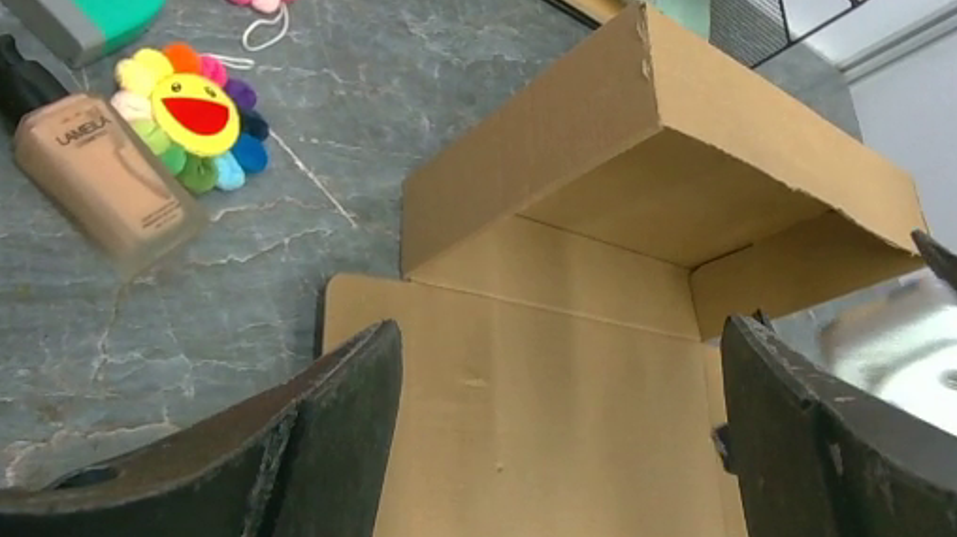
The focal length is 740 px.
After flipping this image so left swaps with right, is the paper box near [652, 193] on the right or left?
Left

To drag the paper box near [652, 193] toward the middle of the image, which side of it do you hold, left or right?
Left

